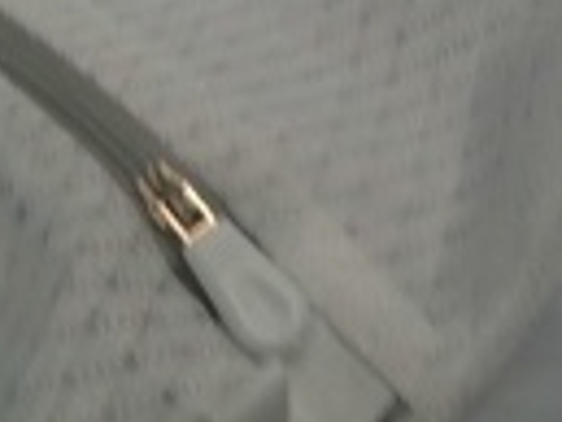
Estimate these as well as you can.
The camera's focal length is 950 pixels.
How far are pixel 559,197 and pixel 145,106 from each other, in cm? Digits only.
6.6
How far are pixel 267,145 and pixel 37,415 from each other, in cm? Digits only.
5.2
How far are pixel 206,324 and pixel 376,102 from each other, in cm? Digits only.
4.9
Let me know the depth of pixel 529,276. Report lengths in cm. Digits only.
14.2
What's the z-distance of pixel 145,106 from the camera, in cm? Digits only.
15.1
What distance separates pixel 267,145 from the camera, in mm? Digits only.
147
